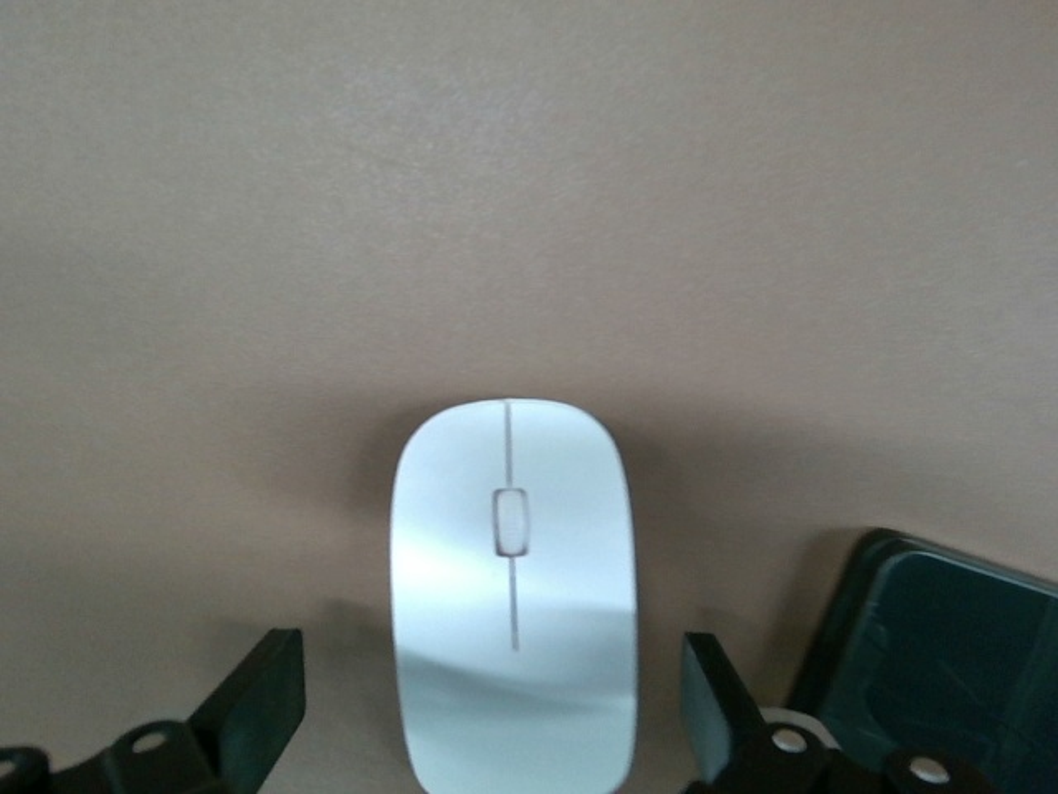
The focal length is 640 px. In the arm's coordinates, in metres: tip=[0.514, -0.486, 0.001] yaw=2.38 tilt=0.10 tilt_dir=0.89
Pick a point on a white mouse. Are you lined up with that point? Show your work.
White mouse: pixel (514, 596)
Where the gripper would land: (493, 646)
Error right in the image ~ 0.006 m
Error up in the image ~ 0.017 m
Image right, in the arm's axes = (cos(yaw), sin(yaw)) = (cos(2.38), sin(2.38)) = (-0.724, 0.690)
Image up, in the arm's axes = (-sin(yaw), cos(yaw)) = (-0.690, -0.724)
Move = error right * image right + error up * image up = 0.006 * (-0.724, 0.690) + 0.017 * (-0.690, -0.724) = (-0.016, -0.008) m
Target = tip + move = (0.514, -0.486) + (-0.016, -0.008) = (0.498, -0.494) m
Length of the move = sqrt((-0.016)**2 + (-0.008)**2) = 0.018 m
Lined up (within 0.02 m)? 0.018 < 0.02, so yes
